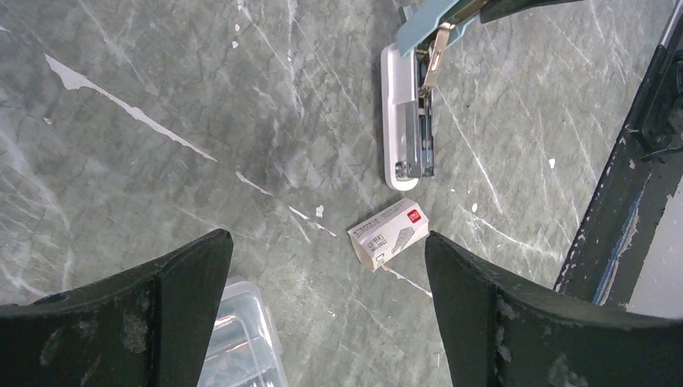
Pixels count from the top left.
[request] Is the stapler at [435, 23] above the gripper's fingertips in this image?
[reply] Yes.
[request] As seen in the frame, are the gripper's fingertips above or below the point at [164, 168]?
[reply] Below.
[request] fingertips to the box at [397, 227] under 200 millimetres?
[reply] Yes.
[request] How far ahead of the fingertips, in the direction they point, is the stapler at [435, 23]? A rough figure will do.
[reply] 133 millimetres.
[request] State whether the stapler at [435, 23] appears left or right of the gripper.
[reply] Right.
